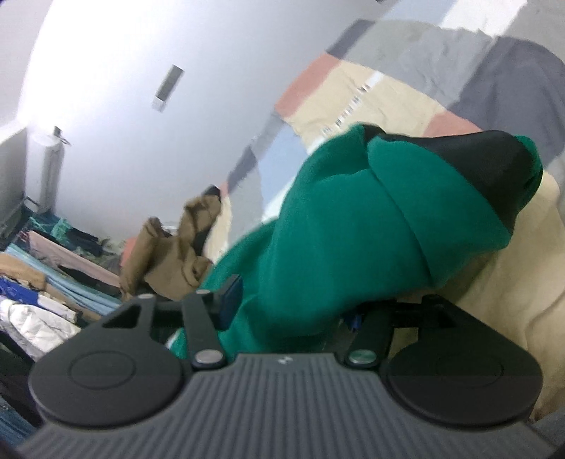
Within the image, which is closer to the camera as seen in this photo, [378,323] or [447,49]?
[378,323]

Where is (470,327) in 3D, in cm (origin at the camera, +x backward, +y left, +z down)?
(-6.1, -5.4, 3.0)

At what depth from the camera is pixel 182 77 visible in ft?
5.19

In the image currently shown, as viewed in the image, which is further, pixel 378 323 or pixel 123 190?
pixel 123 190

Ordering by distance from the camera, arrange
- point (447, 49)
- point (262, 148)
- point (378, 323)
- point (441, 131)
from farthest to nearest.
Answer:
point (262, 148)
point (447, 49)
point (441, 131)
point (378, 323)

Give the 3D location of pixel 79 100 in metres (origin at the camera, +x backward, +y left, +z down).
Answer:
(-1.457, 1.662, -1.002)

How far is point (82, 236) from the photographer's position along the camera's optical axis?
1954 millimetres

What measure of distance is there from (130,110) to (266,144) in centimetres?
155.3

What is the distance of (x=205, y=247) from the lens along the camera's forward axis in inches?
32.68

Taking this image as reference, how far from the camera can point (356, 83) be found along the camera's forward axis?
473 millimetres

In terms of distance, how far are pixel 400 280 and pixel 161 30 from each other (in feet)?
6.85

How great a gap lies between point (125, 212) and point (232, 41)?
1.73 metres

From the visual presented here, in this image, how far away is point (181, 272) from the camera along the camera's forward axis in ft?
2.30

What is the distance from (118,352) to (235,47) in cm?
196.7

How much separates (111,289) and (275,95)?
6.101 feet

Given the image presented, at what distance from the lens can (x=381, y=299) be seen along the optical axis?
9.1 centimetres

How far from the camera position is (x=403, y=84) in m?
0.35

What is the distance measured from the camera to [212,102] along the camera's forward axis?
1.73m

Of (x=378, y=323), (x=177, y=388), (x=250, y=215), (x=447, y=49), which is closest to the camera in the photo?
(x=177, y=388)

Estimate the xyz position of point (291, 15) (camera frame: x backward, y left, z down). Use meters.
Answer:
(-1.421, -0.027, -1.470)

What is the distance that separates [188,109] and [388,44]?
5.485 feet

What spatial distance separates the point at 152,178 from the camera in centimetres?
198.9

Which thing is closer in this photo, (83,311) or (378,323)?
(378,323)
